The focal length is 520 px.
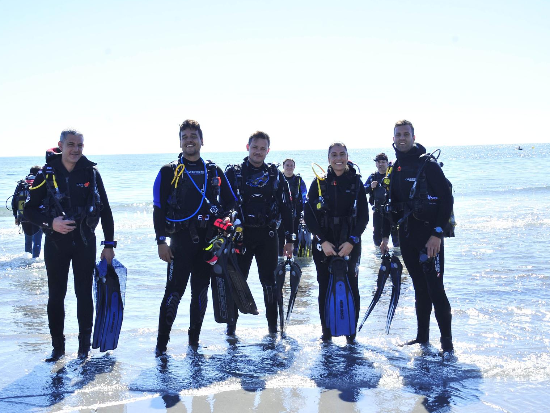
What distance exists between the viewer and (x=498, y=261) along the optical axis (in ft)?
26.3

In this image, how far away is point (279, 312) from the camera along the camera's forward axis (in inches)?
190

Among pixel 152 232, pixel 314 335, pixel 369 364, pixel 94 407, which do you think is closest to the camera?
pixel 94 407

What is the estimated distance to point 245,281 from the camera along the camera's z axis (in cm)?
433

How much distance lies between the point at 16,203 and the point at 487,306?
6958mm

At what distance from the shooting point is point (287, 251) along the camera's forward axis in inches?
182

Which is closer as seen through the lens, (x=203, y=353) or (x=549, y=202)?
(x=203, y=353)

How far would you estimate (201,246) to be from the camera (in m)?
4.14

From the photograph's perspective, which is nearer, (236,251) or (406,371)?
(406,371)

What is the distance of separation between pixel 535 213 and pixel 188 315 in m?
12.2

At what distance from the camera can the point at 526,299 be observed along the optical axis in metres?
5.73

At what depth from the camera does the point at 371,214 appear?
1615 centimetres

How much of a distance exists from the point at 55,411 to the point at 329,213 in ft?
8.17

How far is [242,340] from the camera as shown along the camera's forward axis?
4.64m

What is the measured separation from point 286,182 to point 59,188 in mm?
1860

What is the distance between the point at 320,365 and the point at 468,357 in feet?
3.84

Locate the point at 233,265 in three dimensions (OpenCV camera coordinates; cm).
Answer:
(-34, 48, 425)

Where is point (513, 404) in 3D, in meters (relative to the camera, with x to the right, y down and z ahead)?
(1.48, 1.23, 3.17)

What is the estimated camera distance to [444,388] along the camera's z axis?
343 cm

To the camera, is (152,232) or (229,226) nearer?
(229,226)

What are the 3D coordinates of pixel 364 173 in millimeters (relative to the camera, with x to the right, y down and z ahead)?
(9400, -3469, 54188)

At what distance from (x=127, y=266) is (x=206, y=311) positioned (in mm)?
2988

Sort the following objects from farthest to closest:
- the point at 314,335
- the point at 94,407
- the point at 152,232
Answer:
the point at 152,232 → the point at 314,335 → the point at 94,407
